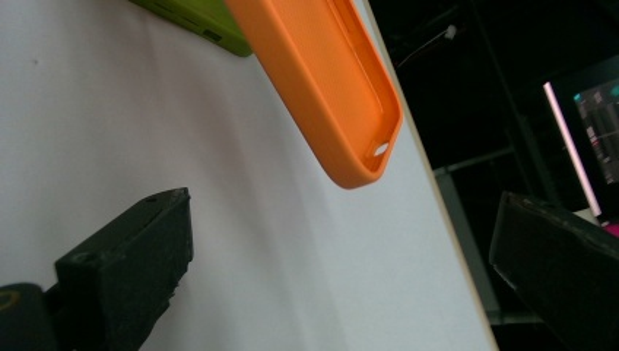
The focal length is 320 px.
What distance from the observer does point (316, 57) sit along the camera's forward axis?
12.4 cm

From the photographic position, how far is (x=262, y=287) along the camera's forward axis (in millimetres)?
160

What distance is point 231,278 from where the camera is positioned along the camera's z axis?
0.15 metres

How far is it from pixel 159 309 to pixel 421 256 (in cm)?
28.9

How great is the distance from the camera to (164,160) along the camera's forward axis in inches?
5.56

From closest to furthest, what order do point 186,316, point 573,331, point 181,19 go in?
1. point 573,331
2. point 186,316
3. point 181,19

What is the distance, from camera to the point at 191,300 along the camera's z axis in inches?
5.17

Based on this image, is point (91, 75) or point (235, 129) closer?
point (91, 75)

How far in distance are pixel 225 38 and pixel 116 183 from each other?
10.6cm

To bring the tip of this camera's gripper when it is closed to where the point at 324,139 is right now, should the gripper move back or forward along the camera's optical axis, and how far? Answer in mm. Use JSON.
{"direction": "back", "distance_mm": 21}

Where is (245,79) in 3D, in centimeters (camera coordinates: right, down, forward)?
(-4.0, -6.0, 20.0)

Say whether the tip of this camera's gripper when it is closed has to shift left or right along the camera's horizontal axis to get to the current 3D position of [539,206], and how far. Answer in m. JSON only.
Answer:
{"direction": "right", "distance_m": 0.046}

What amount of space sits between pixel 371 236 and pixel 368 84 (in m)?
0.14

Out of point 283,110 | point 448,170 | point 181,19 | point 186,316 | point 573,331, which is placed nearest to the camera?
point 573,331

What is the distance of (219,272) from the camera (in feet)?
0.47

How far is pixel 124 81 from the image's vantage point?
0.14m

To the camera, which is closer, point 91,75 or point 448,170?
point 91,75

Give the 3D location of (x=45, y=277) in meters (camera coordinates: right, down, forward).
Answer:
(-0.083, 0.032, 0.099)

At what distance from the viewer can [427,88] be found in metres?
1.45

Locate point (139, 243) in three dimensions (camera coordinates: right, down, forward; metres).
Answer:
(-0.033, 0.013, 0.061)

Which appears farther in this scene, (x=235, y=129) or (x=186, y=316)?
(x=235, y=129)

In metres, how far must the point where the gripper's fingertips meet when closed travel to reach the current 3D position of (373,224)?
0.16

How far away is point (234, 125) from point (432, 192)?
1.005ft

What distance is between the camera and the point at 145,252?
63 millimetres

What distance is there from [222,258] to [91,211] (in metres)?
0.06

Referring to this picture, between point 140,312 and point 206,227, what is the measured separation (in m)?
0.09

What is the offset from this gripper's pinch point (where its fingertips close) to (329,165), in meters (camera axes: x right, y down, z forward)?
(-0.003, -0.009, -0.017)
